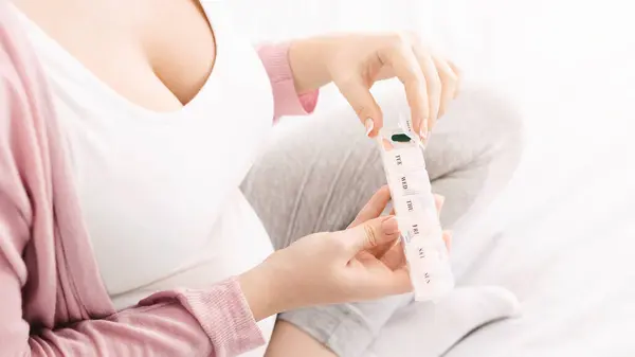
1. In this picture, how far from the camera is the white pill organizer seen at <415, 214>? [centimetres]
82.5 centimetres.
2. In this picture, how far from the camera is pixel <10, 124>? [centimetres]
70.1 centimetres.
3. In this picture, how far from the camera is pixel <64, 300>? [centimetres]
76.4 centimetres.
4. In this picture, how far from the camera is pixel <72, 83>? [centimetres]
75.2 centimetres.
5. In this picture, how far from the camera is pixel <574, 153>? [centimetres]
118.3 centimetres.
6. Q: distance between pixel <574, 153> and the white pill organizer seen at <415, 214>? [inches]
16.5 inches.
